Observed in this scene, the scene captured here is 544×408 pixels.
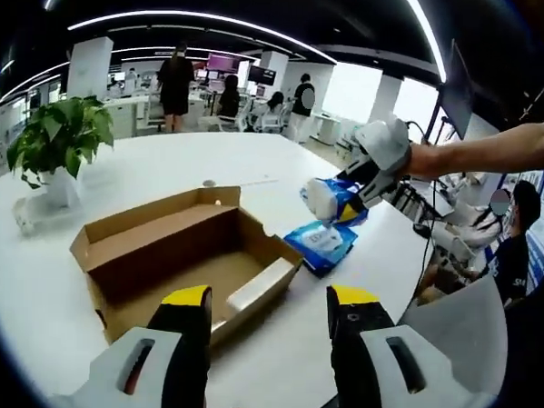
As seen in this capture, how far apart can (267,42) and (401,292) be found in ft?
21.66

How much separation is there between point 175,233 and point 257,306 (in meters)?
0.16

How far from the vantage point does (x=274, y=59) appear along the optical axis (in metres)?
5.20

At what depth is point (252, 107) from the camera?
3.14 m

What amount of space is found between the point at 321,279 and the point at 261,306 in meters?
0.15

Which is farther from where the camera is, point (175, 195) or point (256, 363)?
point (175, 195)

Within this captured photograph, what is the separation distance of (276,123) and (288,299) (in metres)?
3.50

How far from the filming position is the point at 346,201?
300 mm

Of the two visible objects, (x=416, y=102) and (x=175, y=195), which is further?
(x=416, y=102)

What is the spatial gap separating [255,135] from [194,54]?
5.86m

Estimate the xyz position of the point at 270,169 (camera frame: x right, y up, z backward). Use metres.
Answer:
(-0.007, 0.135, -0.743)

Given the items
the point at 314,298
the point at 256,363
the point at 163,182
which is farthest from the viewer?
the point at 163,182

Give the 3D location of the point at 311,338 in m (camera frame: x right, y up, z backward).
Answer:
(0.063, -0.215, -0.248)

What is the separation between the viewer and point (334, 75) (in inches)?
186.33

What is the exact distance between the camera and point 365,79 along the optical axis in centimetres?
409.1

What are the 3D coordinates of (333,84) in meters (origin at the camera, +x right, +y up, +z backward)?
(1.893, 3.668, -4.833)

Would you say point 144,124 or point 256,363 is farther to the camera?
point 144,124

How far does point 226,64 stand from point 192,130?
1.32 m

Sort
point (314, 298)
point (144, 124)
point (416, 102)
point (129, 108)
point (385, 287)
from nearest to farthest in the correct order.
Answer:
1. point (314, 298)
2. point (385, 287)
3. point (129, 108)
4. point (144, 124)
5. point (416, 102)

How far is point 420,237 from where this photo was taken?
573 millimetres

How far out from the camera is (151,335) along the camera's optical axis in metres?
0.05

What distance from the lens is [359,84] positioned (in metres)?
4.28

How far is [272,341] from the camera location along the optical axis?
235 mm
